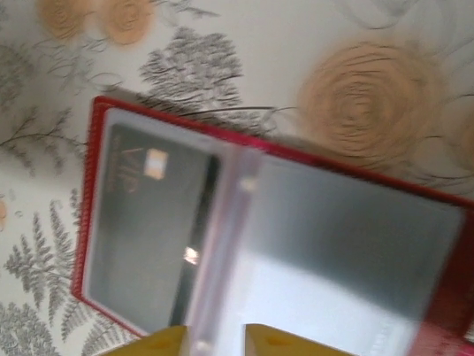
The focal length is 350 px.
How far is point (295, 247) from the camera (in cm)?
12.2
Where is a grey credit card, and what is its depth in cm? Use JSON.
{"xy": [158, 181], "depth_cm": 13.8}
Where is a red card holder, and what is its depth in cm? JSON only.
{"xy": [439, 355], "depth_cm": 10.6}
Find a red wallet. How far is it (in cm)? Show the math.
Pixel: (217, 230)
Opposite edges: (82, 223), (468, 327)
Span in pixels = sqrt((468 - 82)**2 + (327 - 223)**2) = 400 px
Actual span ~ 15.5 cm
Distance from the camera = focal length * actual span / span in pixels = 350 * 15.5 / 400 = 13.6 cm
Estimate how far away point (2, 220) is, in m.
0.215
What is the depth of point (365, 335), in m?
0.115
